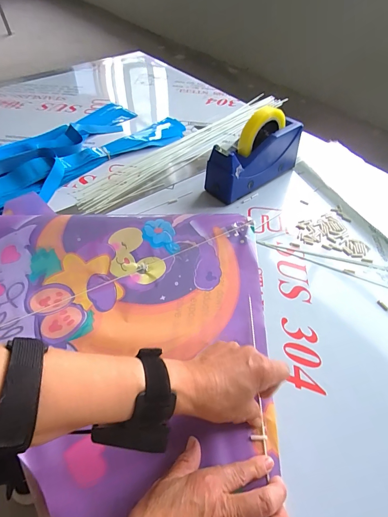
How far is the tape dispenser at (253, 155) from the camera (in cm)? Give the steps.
Edge pixels: (209, 194), (297, 121)
Real size ≈ 21.4 cm
Size in the image = √((297 − 209)² + (194 − 121)²) = 114 px
Focal length ≈ 310 px
Distance = focal length × real size ÷ size in the image = 310 × 21.4 ÷ 114 = 58.2 cm
